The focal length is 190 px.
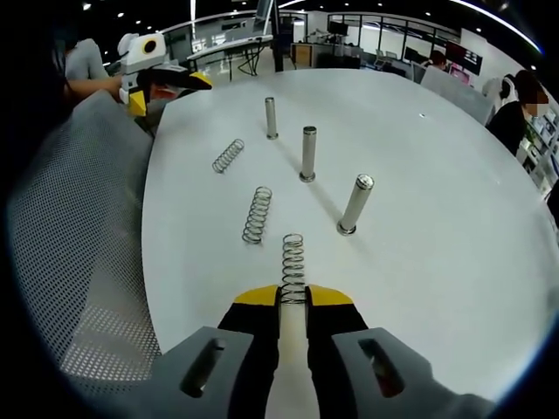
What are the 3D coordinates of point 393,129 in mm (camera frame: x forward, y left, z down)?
(270, -190, -135)

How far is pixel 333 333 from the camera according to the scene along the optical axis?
58 millimetres

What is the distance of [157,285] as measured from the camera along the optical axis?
12.0 centimetres

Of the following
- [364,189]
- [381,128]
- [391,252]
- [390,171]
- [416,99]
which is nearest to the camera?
[364,189]

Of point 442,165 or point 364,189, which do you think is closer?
point 364,189

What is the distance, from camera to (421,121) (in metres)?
0.314

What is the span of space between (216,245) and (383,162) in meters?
0.214

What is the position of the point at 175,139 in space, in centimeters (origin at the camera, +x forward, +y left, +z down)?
(27.3, 20.0, -11.9)

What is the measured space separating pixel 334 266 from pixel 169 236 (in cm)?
15.2

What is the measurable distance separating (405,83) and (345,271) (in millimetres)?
1004

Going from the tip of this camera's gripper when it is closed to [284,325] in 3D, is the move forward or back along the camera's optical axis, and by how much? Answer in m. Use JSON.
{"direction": "back", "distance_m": 0.019}

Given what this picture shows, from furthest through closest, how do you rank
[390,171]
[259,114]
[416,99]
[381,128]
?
[416,99]
[259,114]
[381,128]
[390,171]

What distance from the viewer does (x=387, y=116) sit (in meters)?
0.307

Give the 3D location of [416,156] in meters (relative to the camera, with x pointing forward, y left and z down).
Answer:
(0.221, -0.194, -0.073)

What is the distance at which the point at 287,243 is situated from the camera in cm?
14.6

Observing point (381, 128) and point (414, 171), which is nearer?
point (414, 171)

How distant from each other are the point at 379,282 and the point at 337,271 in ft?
0.116

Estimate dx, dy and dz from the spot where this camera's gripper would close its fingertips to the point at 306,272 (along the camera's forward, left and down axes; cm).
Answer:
(0.4, -1.0, -1.2)

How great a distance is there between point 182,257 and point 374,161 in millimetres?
236

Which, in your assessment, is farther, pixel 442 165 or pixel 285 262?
pixel 442 165

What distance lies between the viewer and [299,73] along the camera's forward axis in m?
0.542

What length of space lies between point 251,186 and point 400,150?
0.218 m

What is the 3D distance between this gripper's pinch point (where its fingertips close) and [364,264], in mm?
60

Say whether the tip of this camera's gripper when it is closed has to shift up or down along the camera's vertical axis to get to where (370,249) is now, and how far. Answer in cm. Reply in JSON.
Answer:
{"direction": "up", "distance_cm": 2.6}

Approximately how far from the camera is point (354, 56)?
3401 mm

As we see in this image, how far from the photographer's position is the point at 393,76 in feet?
2.350

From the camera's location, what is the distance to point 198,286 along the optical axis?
0.123m
